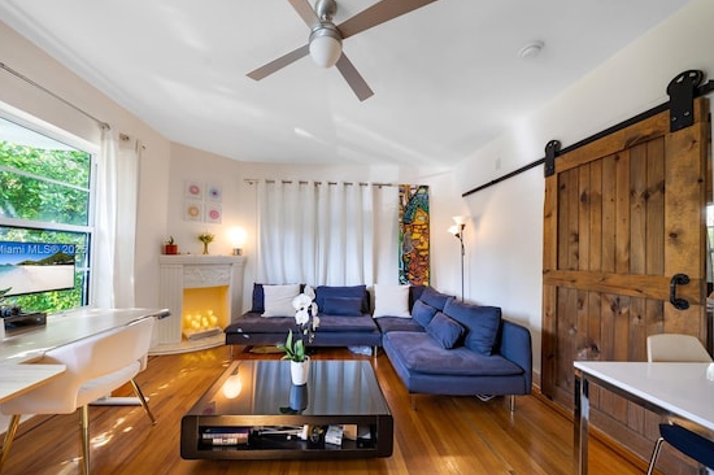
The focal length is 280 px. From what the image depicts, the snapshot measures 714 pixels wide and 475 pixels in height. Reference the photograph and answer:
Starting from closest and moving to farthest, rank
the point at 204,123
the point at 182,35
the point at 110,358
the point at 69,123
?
the point at 110,358 < the point at 182,35 < the point at 69,123 < the point at 204,123

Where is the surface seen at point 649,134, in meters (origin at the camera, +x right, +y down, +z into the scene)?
(1.71, -0.60, 1.86)

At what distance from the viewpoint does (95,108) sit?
2424 mm

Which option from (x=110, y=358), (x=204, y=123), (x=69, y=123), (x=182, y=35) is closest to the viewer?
(x=110, y=358)

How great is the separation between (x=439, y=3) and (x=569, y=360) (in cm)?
262

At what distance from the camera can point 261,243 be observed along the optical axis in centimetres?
406

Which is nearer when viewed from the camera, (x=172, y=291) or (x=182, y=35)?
(x=182, y=35)

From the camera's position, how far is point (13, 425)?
4.13 ft

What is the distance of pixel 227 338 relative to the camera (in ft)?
10.1

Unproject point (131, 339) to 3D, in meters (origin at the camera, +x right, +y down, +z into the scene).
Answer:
(-1.31, 0.59, 1.52)

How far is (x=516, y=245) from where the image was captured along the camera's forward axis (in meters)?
3.01

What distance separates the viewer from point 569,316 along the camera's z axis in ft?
7.70

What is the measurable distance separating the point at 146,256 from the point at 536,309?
13.4 feet

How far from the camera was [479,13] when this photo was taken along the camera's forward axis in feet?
5.68

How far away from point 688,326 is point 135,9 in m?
3.52

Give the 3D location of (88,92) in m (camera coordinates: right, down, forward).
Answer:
(-2.35, -1.25, 2.36)

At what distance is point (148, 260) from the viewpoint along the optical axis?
10.2 ft

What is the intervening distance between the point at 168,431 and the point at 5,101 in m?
2.43

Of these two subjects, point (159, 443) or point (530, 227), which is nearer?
point (159, 443)

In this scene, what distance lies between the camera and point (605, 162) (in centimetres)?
215

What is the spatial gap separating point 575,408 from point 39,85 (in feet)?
12.6

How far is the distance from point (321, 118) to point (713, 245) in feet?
9.25

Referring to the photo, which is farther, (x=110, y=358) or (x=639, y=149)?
(x=639, y=149)
